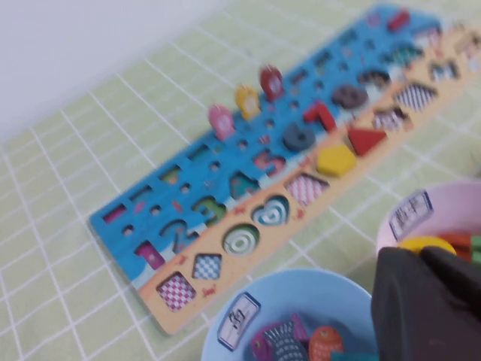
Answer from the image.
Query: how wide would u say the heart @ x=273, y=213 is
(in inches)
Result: That'd be about 1.2 in.
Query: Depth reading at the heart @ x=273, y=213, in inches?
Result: The heart @ x=273, y=213 sits about 16.3 in away.
